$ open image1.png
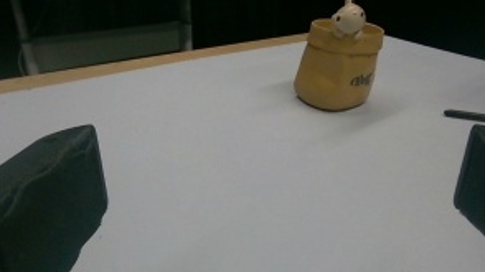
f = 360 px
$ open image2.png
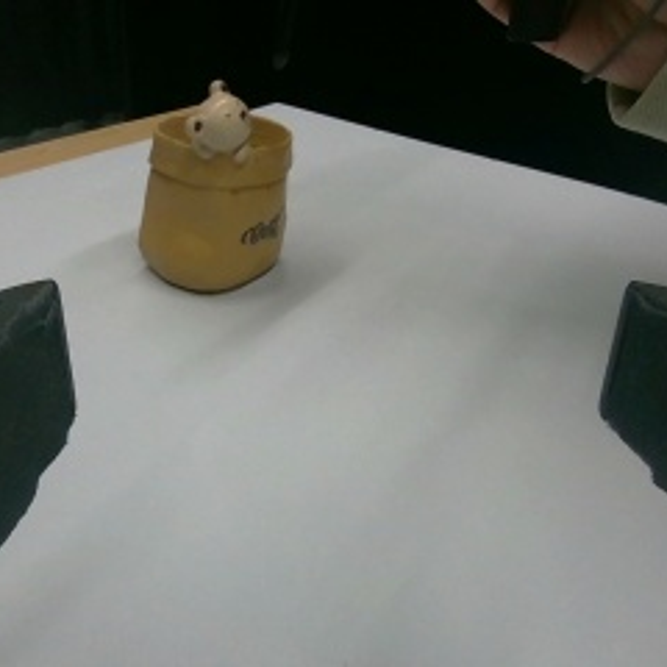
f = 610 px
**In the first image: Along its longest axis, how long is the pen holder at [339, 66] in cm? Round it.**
10

